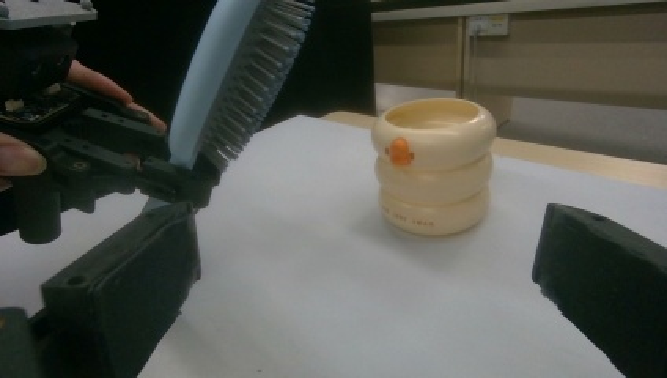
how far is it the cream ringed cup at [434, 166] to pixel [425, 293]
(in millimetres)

98 millimetres

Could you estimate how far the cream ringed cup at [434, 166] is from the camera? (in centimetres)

26.8 centimetres

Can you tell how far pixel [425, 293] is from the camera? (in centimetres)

25.5 centimetres

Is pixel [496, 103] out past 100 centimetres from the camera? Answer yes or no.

Yes

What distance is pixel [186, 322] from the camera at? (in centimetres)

26.5 centimetres

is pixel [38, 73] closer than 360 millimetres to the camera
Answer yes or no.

Yes

